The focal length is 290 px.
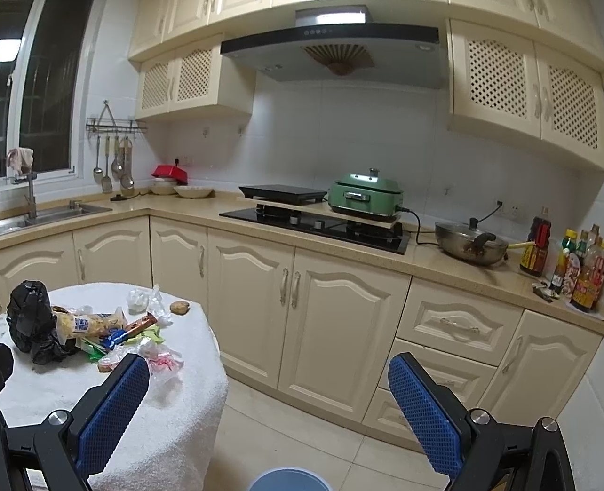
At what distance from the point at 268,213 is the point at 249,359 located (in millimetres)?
629

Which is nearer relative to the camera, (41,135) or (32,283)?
(32,283)

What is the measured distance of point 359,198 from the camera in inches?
35.88

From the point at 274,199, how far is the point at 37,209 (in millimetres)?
1272

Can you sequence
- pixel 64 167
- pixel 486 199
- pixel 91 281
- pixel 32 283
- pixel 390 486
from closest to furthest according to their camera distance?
pixel 32 283, pixel 390 486, pixel 91 281, pixel 486 199, pixel 64 167

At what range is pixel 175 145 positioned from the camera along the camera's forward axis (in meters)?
1.818

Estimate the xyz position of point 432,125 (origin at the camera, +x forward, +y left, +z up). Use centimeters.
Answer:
(115.8, -60.8, 55.2)

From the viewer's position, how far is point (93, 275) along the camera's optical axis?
1004mm

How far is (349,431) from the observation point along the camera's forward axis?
101.9 centimetres

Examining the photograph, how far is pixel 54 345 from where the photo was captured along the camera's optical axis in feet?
0.978

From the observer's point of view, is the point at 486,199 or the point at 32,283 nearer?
the point at 32,283

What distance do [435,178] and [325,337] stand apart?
0.856 m

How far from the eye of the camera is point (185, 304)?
1.764 ft

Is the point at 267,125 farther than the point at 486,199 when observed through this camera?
Yes

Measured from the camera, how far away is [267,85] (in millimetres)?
1450

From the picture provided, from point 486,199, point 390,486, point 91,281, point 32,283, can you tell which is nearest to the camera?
point 32,283

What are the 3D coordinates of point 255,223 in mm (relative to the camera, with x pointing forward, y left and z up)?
(1061, 170, 83)

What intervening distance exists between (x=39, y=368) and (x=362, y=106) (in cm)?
149.4

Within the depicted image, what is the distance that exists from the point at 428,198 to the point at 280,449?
48.51 inches

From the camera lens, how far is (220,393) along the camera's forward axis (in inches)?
14.04

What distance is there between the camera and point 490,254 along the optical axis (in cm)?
83.3

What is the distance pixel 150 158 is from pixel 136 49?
0.793m

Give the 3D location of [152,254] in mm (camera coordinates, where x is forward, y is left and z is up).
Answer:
(1292, 729, -36)
